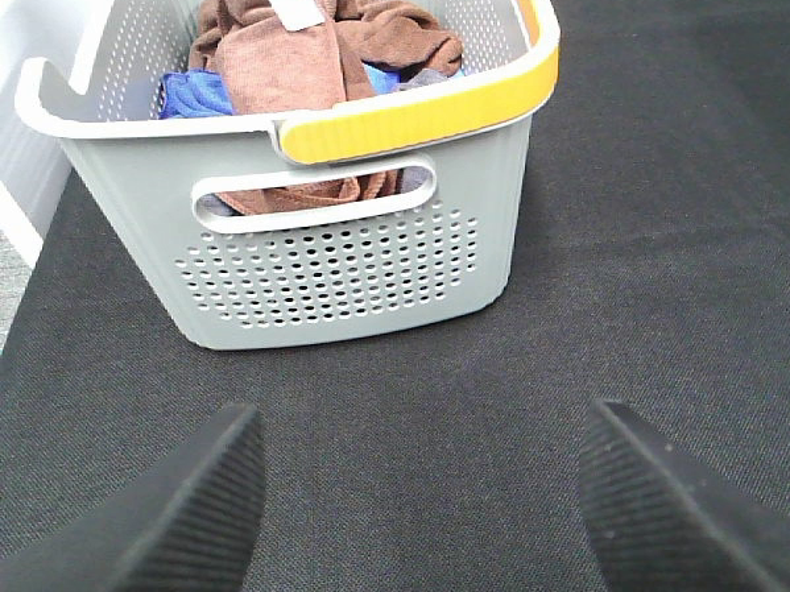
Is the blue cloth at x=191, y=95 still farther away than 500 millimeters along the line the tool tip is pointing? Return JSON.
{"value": false}
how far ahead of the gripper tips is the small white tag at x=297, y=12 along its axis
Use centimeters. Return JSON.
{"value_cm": 41.5}
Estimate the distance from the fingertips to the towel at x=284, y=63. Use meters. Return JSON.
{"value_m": 0.397}
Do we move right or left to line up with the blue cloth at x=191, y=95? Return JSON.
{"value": "left"}
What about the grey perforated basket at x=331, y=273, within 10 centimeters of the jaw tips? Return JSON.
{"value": false}
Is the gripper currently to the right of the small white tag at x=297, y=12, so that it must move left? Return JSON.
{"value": true}
